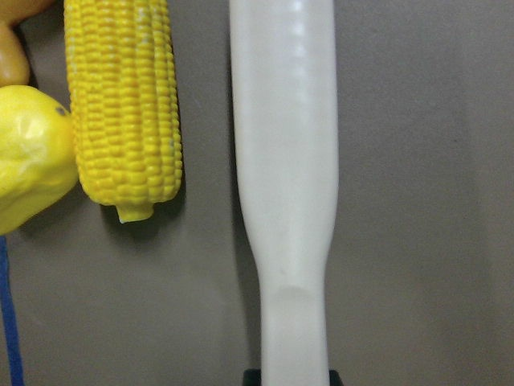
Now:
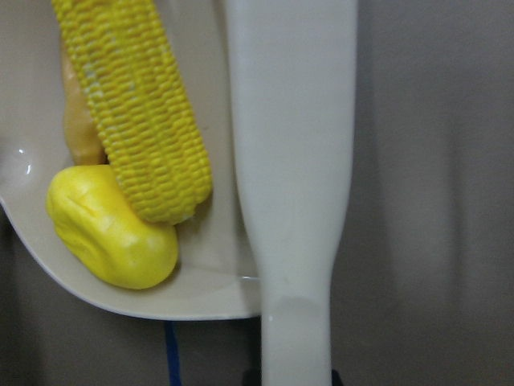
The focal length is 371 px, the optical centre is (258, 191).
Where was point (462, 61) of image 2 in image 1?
out of view
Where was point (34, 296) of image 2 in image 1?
out of view
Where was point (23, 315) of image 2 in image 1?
out of view
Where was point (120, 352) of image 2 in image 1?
out of view
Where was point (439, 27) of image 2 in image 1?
out of view
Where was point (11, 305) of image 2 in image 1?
out of view
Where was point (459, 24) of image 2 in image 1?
out of view
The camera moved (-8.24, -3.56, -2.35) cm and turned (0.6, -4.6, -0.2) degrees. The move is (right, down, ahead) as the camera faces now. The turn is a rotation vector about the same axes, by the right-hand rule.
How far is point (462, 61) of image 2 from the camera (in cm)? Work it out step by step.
In image 1: out of view, so can't triangulate
Depth ≈ 21.4 cm
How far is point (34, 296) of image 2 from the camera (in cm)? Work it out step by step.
In image 1: out of view, so can't triangulate
Depth ≈ 29.6 cm
